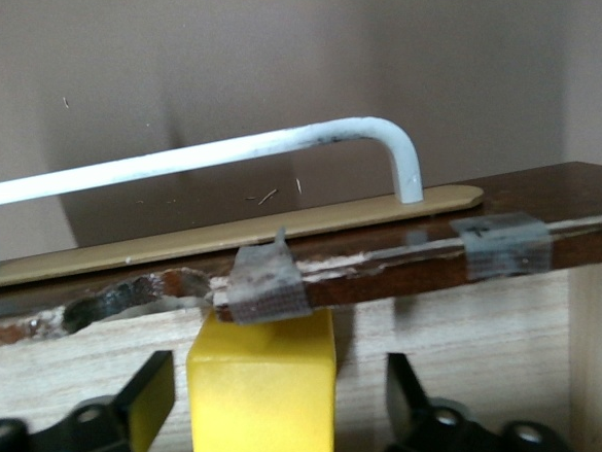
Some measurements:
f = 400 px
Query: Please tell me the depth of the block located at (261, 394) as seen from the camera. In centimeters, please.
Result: 12.9 centimeters
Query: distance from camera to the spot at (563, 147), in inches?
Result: 10.5 inches
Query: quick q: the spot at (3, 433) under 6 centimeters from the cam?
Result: nope
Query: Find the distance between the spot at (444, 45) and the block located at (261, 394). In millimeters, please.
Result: 236 millimeters
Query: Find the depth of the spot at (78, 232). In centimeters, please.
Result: 30.1 centimeters
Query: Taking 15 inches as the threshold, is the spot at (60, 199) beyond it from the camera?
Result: nope
